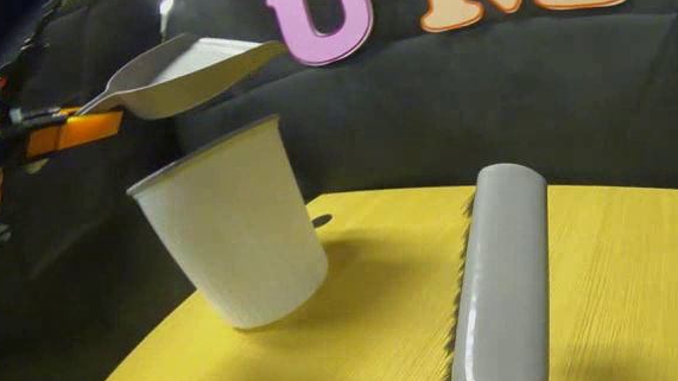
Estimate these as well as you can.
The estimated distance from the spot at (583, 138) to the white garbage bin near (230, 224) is nineteen inches.
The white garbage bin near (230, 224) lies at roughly sixteen inches from the camera.
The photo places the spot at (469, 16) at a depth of twenty-two inches.
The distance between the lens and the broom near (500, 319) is four inches.
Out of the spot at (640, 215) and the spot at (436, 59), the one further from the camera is the spot at (436, 59).
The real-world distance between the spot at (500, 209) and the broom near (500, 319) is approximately two inches.
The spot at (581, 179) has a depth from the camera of twenty inches.
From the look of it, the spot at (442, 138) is twenty-six inches from the camera.
